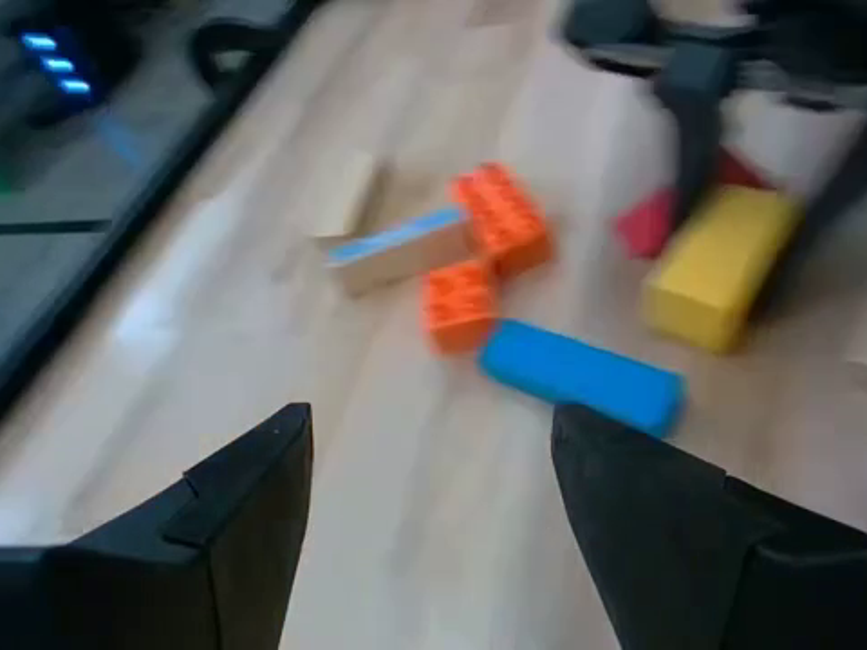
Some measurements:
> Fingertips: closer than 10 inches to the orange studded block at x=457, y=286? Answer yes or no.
Yes
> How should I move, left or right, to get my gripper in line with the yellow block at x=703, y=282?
Right
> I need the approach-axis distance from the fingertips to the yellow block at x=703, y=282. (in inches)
About 4.4 inches
